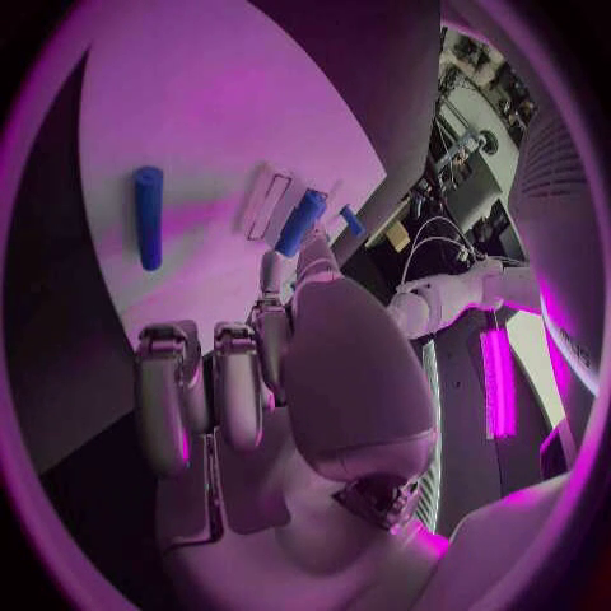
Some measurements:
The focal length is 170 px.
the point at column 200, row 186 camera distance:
8.6 centimetres.
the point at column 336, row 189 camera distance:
20.1 centimetres.
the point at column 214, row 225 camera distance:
11.8 centimetres.
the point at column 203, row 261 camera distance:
13.6 centimetres.
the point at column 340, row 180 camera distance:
18.9 centimetres.
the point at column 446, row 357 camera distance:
211.3 centimetres.
